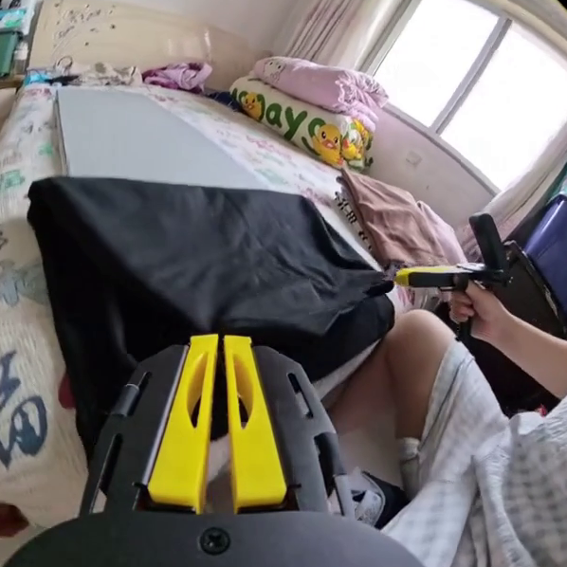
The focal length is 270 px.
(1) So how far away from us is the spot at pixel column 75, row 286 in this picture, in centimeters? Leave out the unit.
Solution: 20.8
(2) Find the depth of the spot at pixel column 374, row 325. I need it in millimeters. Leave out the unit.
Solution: 463
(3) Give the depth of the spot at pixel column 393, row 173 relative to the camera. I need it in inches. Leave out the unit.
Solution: 72.3
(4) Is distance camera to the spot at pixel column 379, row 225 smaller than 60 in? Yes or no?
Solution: Yes
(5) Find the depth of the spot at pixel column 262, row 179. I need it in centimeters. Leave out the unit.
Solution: 76.0
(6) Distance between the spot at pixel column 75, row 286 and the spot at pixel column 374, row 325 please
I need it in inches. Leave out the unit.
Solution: 17.8
